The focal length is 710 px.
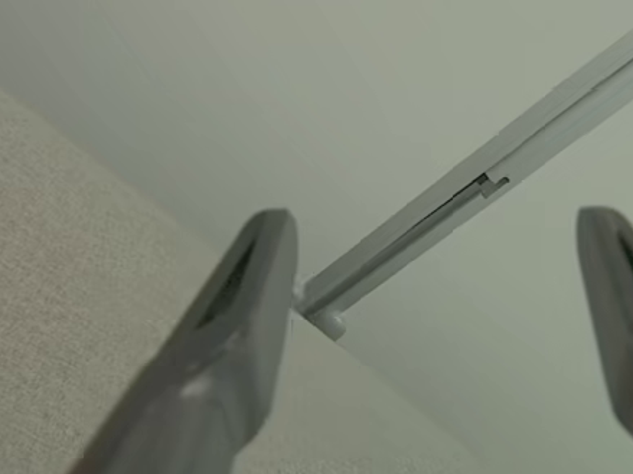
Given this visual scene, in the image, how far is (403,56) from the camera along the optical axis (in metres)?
0.686

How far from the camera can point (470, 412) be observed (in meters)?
0.958

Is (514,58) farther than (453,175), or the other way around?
(453,175)

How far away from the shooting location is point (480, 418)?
0.964 m

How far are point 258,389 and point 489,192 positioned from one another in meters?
0.722

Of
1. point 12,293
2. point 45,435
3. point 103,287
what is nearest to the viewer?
point 45,435

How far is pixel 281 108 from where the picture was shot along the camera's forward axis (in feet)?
2.343

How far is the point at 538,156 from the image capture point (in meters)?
0.752

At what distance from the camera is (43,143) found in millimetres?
422

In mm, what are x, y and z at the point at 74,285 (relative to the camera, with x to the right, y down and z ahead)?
(-108, 22, 352)

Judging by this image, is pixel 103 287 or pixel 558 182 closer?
pixel 103 287

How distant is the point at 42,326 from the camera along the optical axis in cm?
32.0

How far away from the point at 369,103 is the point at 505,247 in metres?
0.247

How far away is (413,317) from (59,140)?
1.732 feet

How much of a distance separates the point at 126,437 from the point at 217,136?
670mm

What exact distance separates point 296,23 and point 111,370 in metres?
0.429

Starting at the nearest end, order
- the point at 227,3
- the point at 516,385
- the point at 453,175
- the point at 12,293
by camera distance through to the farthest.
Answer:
the point at 12,293, the point at 227,3, the point at 453,175, the point at 516,385

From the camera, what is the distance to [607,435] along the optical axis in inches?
38.86

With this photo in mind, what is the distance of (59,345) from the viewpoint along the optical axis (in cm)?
32.0

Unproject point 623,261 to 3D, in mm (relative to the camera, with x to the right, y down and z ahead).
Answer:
(39, 3, 87)

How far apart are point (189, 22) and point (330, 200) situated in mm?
231

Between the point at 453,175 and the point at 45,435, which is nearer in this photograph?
the point at 45,435

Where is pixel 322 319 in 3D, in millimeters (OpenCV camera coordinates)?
(10, 97, 866)
